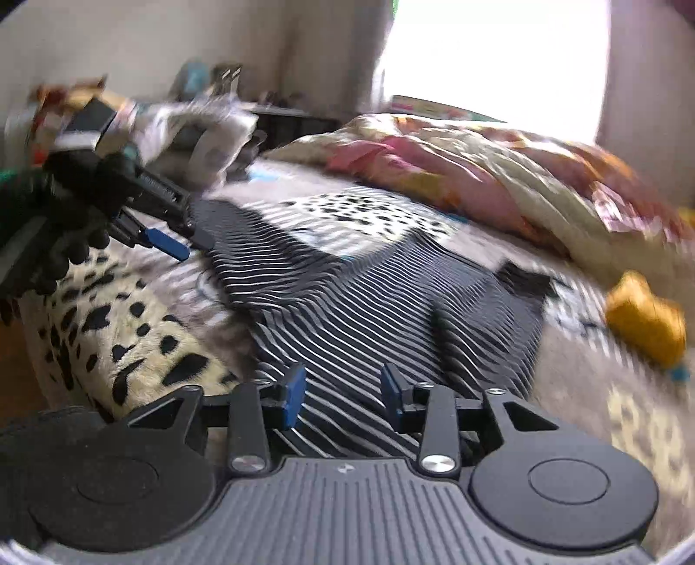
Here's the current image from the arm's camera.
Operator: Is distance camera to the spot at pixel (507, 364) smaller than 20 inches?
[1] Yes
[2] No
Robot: 1
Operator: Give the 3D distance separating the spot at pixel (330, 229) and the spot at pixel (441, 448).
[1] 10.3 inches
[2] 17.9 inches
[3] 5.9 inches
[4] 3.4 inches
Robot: 2
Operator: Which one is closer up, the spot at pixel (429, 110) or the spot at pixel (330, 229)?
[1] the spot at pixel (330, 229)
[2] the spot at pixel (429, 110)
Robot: 1
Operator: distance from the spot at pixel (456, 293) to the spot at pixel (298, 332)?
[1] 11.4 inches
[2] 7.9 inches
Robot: 2
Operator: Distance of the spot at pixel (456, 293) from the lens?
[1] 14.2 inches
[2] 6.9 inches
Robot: 1
